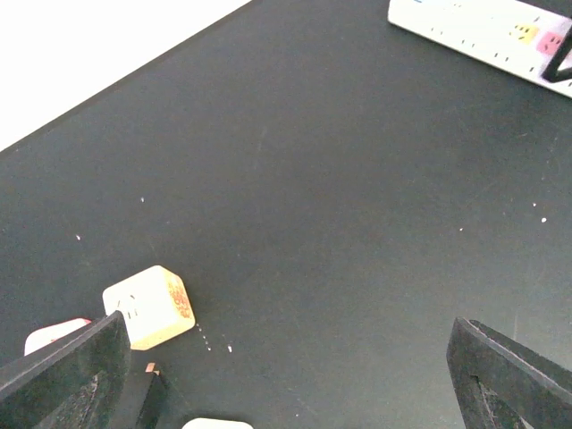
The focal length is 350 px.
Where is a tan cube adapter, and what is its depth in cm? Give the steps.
Position in the image: (152, 299)
Edges: (133, 275), (164, 340)
Apparent size = √((164 - 133)² + (340 - 275)²) = 72 px
Real size ≈ 6.8 cm
Depth = focal length × real size / apparent size = 350 × 6.8 / 72 = 33.1 cm
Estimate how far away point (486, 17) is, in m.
0.41
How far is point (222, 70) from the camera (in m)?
0.48
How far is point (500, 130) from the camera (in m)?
0.39
